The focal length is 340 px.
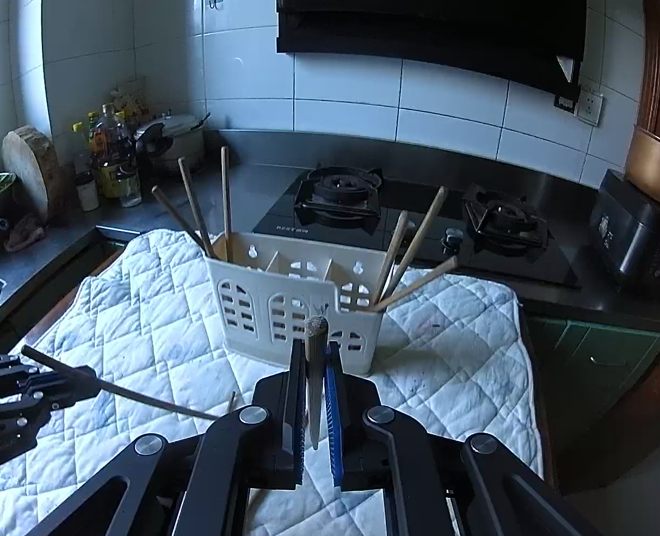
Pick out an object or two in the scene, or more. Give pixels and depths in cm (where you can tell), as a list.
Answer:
- chopstick (148, 400)
- dark appliance (638, 234)
- pot (183, 146): 92.4 cm
- gas stove (415, 223)

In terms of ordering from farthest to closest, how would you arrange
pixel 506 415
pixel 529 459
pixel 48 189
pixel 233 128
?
pixel 233 128
pixel 48 189
pixel 506 415
pixel 529 459

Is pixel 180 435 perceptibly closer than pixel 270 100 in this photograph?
Yes

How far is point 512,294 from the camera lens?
1.723 ft

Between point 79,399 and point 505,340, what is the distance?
1.659 feet

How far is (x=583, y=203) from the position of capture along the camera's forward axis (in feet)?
2.887

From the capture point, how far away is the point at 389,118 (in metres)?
0.938

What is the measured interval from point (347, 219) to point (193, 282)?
1.276 feet

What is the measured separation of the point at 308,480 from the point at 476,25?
100.6 cm

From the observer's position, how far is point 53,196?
0.648 meters

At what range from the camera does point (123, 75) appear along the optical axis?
914mm

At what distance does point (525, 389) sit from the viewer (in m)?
0.365

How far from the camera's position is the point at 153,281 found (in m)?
0.513

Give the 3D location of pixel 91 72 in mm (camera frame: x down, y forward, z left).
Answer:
(-662, 764, 787)

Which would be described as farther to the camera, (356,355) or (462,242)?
(462,242)

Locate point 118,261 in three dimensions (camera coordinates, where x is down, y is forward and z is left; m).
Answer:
(-0.013, 0.559, 0.409)

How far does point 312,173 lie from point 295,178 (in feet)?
0.432

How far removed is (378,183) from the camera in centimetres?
82.4
